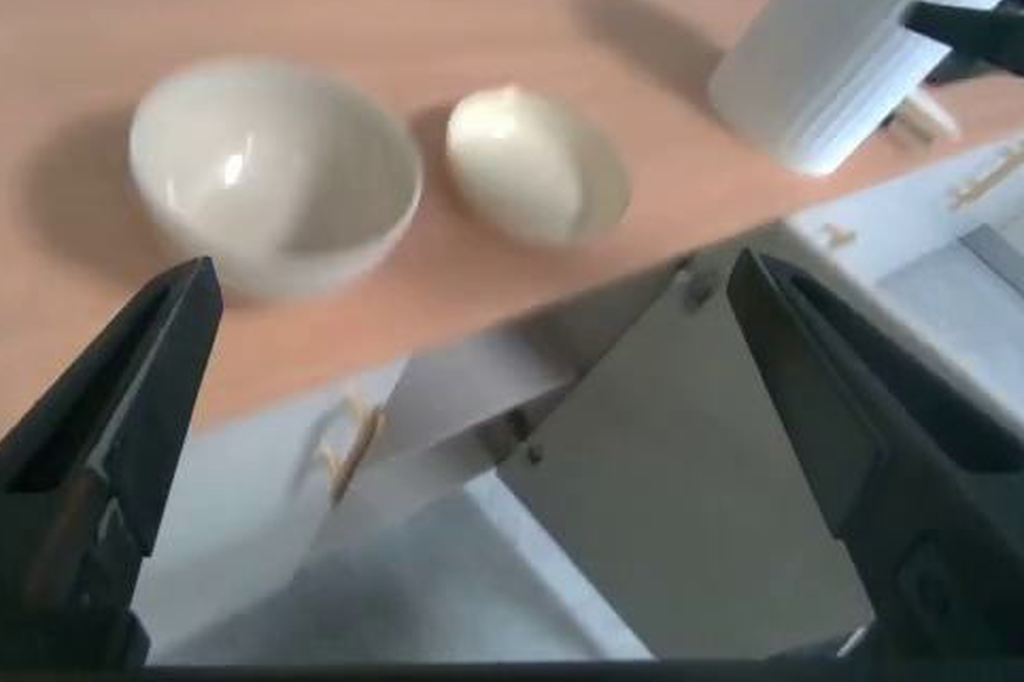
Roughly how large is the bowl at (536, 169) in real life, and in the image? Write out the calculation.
Physical size ≈ 13.6 cm
Edges: (448, 125), (623, 213)
Size in pixels = √((623 - 448)² + (213 - 125)²) = 196 px
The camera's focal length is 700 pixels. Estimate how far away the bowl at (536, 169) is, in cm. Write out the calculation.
Depth = focal length · physical size / size in pixels = 700 · 13.6 / 196 = 48.6 cm
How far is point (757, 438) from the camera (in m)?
0.749
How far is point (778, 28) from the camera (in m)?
0.585
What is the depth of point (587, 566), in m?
1.046
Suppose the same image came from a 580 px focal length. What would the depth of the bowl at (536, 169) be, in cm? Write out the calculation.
Depth = focal length · physical size / size in pixels = 580 · 13.6 / 196 = 40.2 cm
